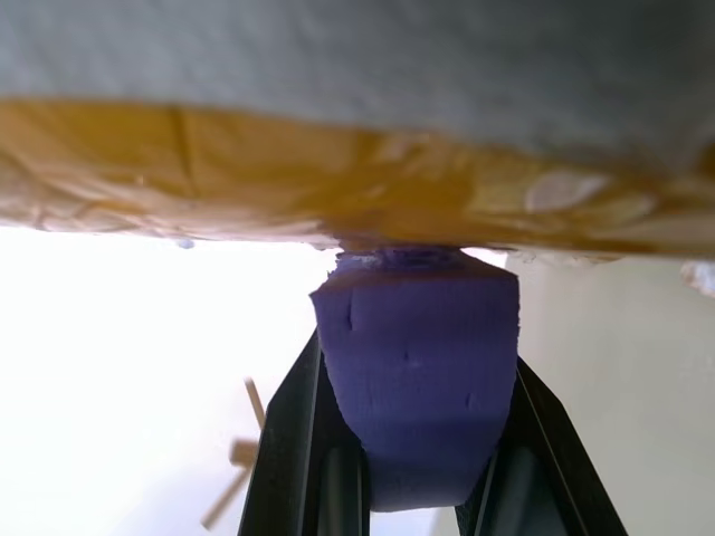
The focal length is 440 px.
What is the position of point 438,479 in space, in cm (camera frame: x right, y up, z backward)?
(1.2, -3.2, -6.7)

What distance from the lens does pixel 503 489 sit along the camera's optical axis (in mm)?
65

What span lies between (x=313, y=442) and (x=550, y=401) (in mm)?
37

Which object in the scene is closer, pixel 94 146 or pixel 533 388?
pixel 94 146

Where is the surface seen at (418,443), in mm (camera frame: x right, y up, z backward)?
(9, -25, -64)

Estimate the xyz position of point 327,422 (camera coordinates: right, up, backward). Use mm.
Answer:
(-4, -22, -63)

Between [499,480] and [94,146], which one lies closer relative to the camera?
[94,146]

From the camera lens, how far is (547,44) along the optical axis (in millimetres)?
37

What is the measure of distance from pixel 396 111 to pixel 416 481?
55mm

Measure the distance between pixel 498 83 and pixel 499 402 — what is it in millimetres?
42

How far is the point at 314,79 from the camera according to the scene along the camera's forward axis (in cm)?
4.0

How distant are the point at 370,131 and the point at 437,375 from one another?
0.035 metres

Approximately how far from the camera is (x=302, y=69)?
3.9 cm

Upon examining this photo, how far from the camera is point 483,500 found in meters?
0.068

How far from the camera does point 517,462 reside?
63mm

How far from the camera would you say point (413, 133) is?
0.041m

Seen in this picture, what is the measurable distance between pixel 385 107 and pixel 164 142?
2.0cm

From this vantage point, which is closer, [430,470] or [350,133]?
[350,133]

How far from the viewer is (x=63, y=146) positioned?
0.042 metres

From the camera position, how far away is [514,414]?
6.6 cm
